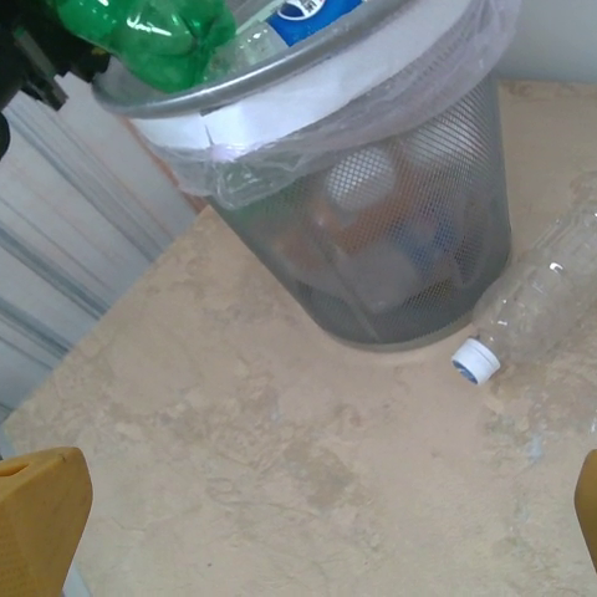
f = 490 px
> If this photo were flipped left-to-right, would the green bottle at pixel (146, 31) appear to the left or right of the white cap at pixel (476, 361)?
right
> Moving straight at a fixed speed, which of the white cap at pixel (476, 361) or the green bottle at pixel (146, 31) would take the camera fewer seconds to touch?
the green bottle
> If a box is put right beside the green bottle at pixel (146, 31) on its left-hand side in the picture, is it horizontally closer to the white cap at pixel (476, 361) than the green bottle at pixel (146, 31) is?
no
